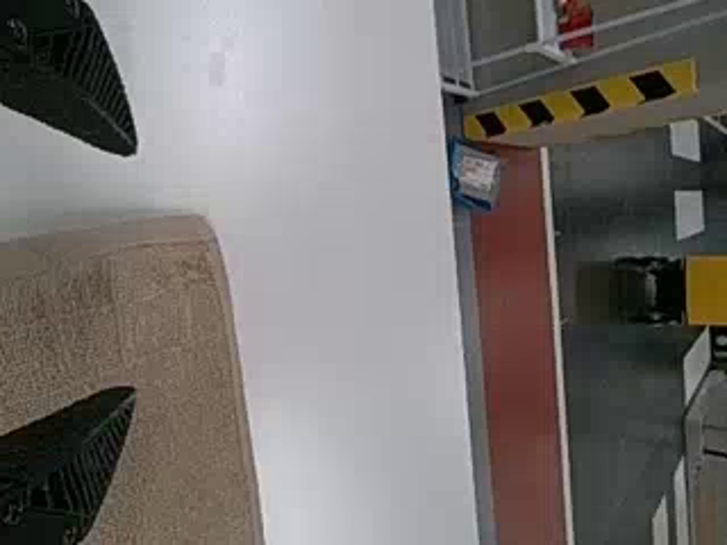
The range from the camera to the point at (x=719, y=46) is 154 cm.
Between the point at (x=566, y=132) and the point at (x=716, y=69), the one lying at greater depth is the point at (x=566, y=132).
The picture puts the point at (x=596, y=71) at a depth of 174 cm.
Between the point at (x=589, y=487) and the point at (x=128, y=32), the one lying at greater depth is the point at (x=589, y=487).
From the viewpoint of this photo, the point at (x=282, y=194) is 31 cm away.
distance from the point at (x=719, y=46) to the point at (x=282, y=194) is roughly 177 cm
